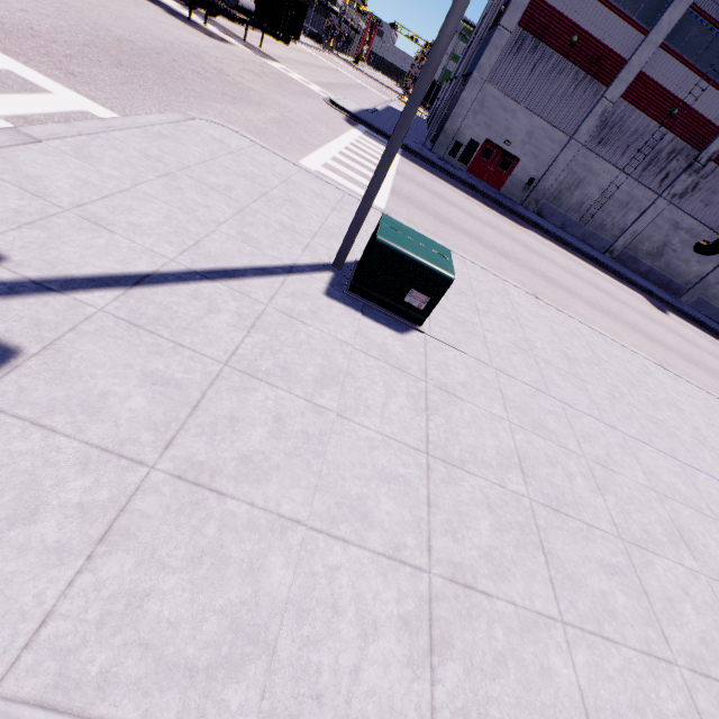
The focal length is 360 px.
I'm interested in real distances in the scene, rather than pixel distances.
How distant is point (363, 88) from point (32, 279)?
52818 millimetres

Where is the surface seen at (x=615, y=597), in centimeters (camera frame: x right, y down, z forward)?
(269, 250, 378)

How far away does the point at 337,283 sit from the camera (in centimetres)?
586

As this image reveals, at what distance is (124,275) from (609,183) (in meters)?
32.4

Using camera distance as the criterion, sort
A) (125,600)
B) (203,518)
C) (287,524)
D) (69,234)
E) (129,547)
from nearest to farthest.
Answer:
1. (125,600)
2. (129,547)
3. (203,518)
4. (287,524)
5. (69,234)

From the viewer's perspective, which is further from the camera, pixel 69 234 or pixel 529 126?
pixel 529 126

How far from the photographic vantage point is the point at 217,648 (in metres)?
2.11

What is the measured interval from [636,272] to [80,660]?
123 feet

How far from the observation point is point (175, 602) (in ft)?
7.12

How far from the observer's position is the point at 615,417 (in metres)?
7.04

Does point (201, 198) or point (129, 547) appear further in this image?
point (201, 198)

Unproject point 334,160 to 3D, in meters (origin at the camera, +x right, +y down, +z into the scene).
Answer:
(-0.89, -7.00, 12.62)

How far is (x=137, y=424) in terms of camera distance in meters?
2.82

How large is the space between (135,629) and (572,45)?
31.9 metres

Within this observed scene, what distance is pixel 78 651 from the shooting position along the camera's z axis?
6.12ft

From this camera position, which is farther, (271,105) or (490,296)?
(271,105)

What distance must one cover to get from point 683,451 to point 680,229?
28.9m

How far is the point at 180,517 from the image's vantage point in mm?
2500

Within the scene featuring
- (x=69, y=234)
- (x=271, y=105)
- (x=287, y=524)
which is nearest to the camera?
(x=287, y=524)

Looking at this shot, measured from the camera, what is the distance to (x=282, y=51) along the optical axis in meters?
32.1

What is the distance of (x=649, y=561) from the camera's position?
4.45 m

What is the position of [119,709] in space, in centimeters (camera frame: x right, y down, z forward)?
(-119, 174, 179)

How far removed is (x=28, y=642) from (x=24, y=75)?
950 centimetres
